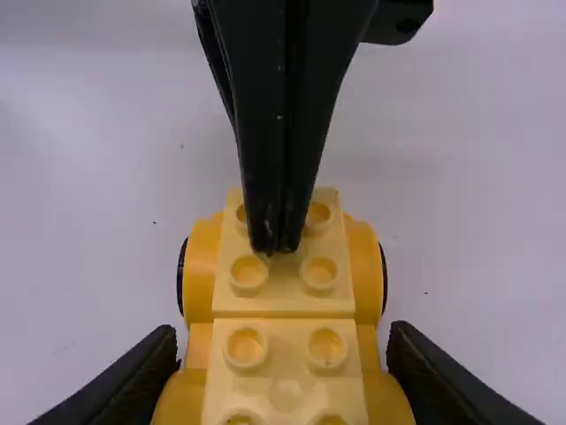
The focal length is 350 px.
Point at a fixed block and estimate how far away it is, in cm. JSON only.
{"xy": [279, 371], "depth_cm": 6.8}
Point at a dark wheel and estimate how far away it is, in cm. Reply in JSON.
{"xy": [179, 298], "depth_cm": 9.6}
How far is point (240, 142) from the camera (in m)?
0.066
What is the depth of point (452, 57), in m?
0.238
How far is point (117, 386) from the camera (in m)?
0.062
